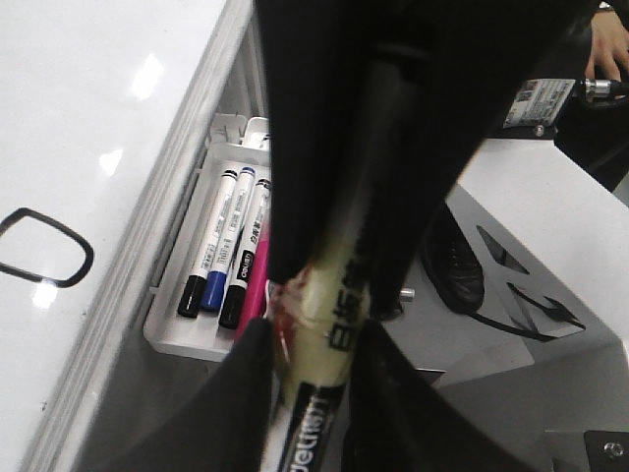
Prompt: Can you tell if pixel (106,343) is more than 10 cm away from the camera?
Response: Yes.

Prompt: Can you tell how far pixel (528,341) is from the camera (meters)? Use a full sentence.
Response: The z-distance from the camera to pixel (528,341) is 0.502 m.

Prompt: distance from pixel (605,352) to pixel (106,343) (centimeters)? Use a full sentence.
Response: A string stretched from pixel (605,352) to pixel (106,343) would measure 40.6 cm.

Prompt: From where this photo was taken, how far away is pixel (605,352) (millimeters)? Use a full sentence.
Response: The z-distance from the camera to pixel (605,352) is 420 mm.

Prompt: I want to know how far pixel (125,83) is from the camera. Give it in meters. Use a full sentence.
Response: Pixel (125,83) appears at a camera distance of 0.250 m.

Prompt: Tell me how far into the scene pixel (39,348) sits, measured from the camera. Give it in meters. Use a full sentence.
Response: In camera coordinates, pixel (39,348) has a depth of 0.184 m.

